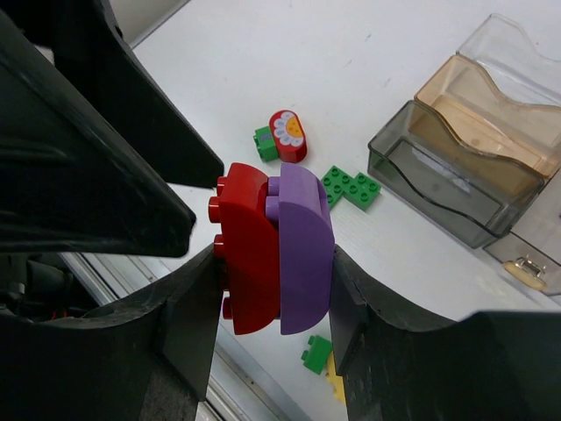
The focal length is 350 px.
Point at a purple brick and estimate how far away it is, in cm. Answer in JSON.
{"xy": [305, 250], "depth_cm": 11.9}
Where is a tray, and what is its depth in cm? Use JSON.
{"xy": [438, 184], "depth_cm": 41.1}
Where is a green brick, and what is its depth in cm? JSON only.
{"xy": [317, 353], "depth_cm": 33.2}
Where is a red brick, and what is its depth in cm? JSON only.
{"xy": [241, 254], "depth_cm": 12.2}
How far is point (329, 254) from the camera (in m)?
0.121
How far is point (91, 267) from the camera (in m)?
0.434
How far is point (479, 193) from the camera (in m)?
0.401
